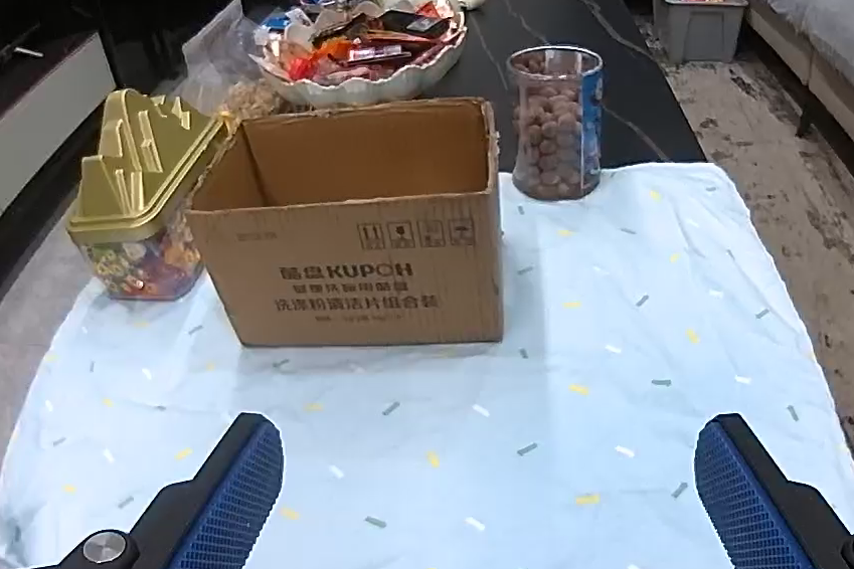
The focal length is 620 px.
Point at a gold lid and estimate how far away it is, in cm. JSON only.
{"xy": [153, 142], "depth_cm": 55.5}
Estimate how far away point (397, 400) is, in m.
0.469
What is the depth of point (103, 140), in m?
0.525
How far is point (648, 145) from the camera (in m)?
0.740
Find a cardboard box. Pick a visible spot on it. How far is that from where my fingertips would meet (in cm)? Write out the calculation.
Where the fingertips would meet: at (494, 416), depth ≈ 12.9 cm
Cardboard box: at (342, 223), depth ≈ 42.6 cm
Forward = object depth − fingertip depth = 42.6 − 12.9 = 29.7 cm
Right of the fingertips ≈ -10.4 cm
Down from the fingertips ≈ -5.2 cm
Total distance = √(forward² + right² + down²) = √(29.7² + (-10.4)² + (-5.2)²) = 31.9 cm
